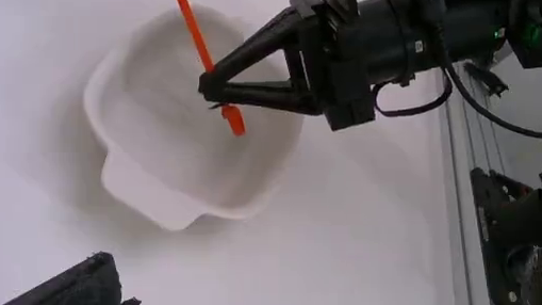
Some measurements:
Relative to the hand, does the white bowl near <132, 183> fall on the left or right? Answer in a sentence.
For the white bowl near <132, 183>, it's left.
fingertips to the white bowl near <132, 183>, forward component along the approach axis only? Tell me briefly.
Approx. 4.9 inches.
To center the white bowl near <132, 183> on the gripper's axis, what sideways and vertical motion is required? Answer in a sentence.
It's 4.2 inches left and 2.4 inches down in the gripper's frame.
